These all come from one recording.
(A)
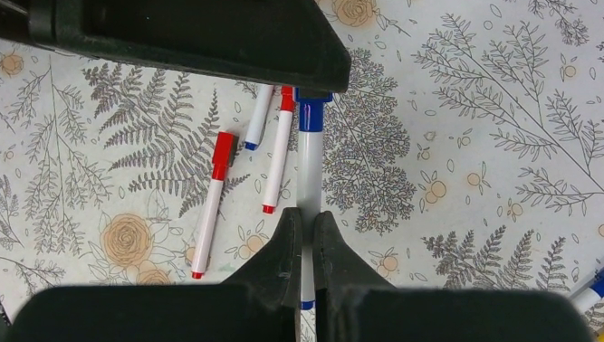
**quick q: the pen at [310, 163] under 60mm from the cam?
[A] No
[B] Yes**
[A]

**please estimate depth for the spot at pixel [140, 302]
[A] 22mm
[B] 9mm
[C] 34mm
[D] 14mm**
[C]

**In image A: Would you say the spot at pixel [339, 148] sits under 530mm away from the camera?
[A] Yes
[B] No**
[A]

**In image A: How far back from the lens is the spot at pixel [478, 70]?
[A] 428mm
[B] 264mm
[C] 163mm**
[B]

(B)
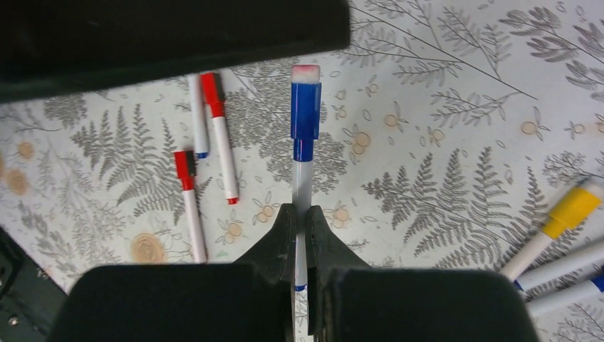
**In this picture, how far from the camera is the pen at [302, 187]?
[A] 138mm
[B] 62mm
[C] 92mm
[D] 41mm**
[A]

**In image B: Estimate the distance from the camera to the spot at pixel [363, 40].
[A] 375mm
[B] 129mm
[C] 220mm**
[C]

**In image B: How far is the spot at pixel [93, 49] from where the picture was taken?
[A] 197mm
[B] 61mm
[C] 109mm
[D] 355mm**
[B]

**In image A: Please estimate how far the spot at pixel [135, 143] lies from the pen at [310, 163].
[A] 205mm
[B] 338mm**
[A]

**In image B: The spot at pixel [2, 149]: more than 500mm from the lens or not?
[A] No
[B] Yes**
[A]

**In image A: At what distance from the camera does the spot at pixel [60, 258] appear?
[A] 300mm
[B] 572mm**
[A]

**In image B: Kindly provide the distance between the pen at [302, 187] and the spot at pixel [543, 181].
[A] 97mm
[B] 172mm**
[B]

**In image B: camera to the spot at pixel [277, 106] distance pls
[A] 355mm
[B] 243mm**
[B]

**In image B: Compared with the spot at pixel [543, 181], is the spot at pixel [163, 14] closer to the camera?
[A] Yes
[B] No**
[A]

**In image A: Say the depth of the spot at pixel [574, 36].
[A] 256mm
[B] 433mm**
[A]

